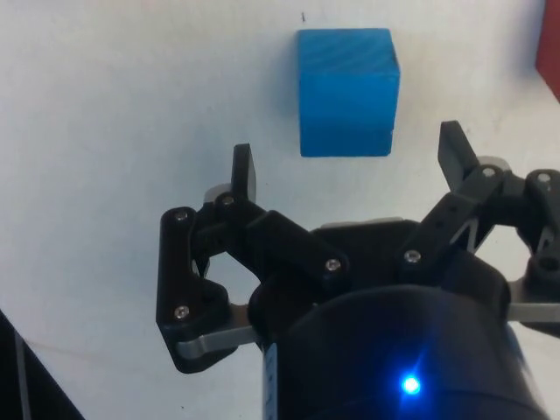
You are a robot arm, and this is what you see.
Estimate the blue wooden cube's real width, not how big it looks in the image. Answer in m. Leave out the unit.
0.048

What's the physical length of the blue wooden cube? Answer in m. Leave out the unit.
0.068

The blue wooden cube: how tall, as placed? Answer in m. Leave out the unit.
0.051

